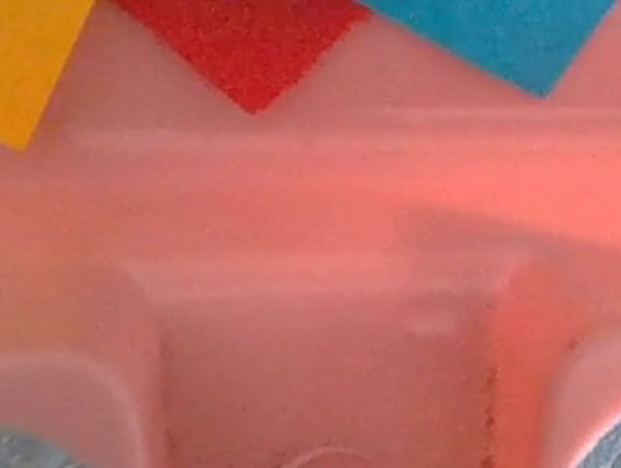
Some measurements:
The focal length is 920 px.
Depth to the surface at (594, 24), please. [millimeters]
Maybe 75 mm.
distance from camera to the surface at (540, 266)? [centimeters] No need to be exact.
About 6 cm from the camera.
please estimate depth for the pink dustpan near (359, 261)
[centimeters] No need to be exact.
Approximately 6 cm.
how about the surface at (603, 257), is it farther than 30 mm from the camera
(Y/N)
Y
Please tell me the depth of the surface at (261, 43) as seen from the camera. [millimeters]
It's 74 mm away.
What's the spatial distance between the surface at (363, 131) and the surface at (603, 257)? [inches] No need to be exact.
1 in or so.
